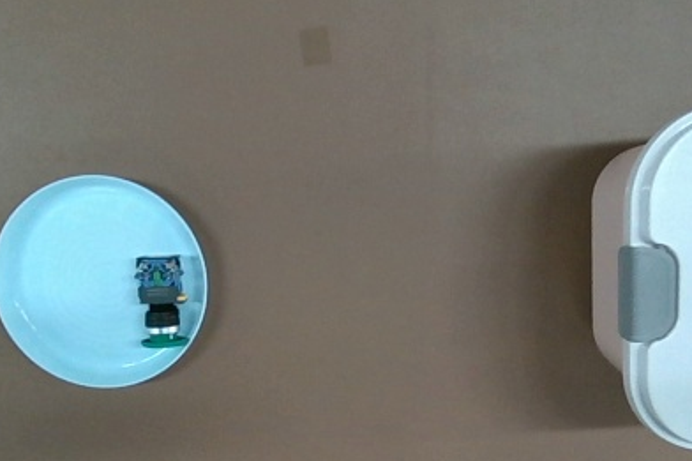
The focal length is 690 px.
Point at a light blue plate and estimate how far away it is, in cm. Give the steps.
Pixel: (62, 272)
Endpoints: (99, 175), (99, 385)
Apparent size = 385 - 175 = 210 px
Real size ~ 18.3 cm
Depth = focal length * real size / apparent size = 690 * 18.3 / 210 = 60.1 cm
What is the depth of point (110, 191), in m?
0.58
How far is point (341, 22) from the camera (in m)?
0.56
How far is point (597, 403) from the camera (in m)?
0.63
